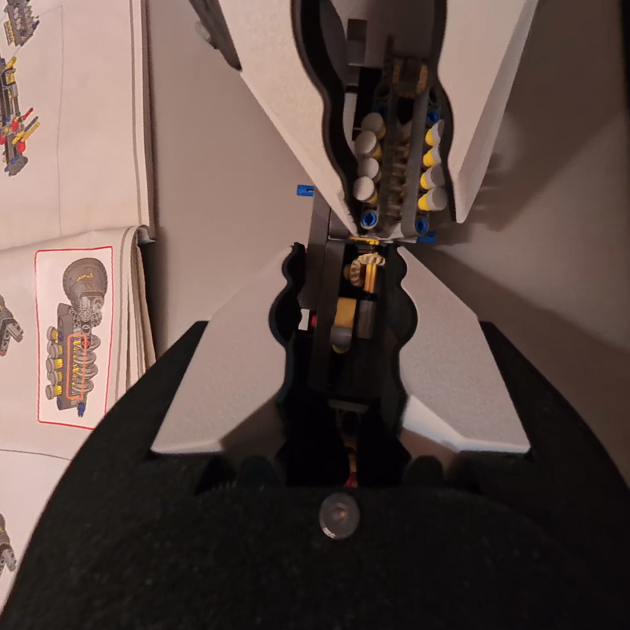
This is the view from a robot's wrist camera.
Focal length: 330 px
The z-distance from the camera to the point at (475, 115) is 8.0 cm.
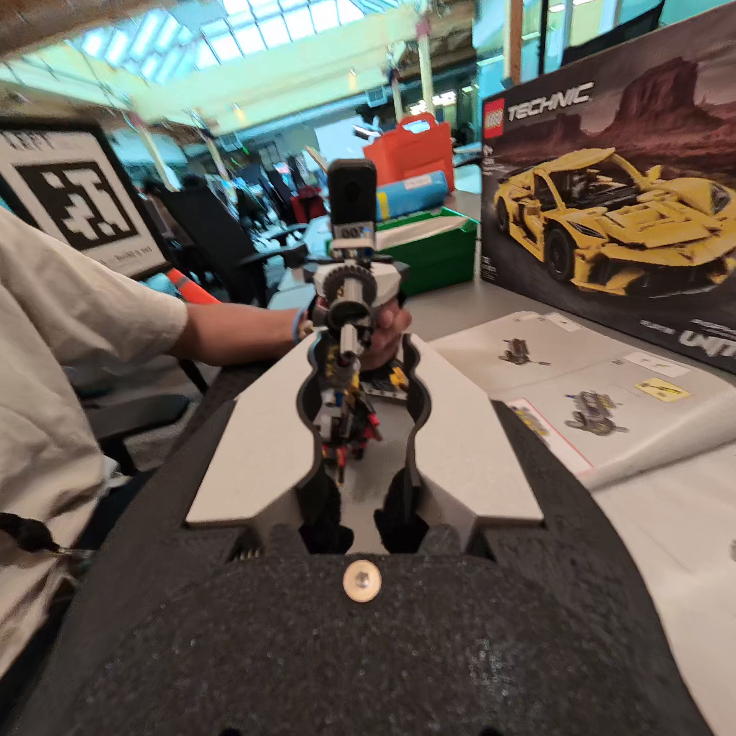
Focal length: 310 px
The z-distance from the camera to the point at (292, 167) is 349.0 cm.
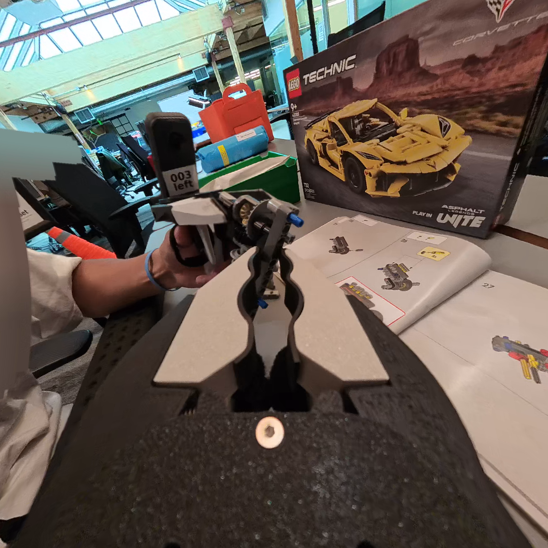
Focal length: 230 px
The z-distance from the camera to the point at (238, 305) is 8.9 cm.
